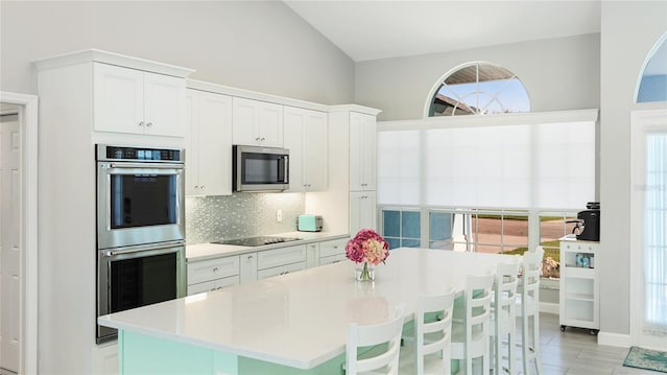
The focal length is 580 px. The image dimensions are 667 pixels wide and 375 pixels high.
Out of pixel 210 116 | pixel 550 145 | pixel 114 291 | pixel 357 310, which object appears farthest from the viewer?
pixel 550 145

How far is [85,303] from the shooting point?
4033 millimetres

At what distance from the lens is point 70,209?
162 inches

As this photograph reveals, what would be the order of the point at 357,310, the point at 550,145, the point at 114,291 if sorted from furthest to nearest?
the point at 550,145, the point at 114,291, the point at 357,310

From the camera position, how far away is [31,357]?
4.30 m

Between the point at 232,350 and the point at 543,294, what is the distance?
5.42 meters

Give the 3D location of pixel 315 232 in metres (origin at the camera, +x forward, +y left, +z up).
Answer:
(6.89, 0.21, -0.54)

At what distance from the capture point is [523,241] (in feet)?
22.8

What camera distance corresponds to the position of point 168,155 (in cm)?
448

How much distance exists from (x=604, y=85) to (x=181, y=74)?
154 inches

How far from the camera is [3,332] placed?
178 inches

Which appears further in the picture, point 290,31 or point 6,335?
point 290,31

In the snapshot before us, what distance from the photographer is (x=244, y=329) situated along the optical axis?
8.21 ft

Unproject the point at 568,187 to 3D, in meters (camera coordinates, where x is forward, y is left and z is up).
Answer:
(6.51, -2.66, 0.00)

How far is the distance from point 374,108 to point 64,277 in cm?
490

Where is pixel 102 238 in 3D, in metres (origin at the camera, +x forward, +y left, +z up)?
(4.01, 1.61, -0.36)

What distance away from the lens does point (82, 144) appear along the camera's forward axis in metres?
4.01

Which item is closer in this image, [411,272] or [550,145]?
[411,272]

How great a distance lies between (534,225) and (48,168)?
17.0 feet

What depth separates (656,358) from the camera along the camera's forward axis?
5.08 m

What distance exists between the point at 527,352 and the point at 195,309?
2552 millimetres

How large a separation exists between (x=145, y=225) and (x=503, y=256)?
119 inches

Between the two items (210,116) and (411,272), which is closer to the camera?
(411,272)
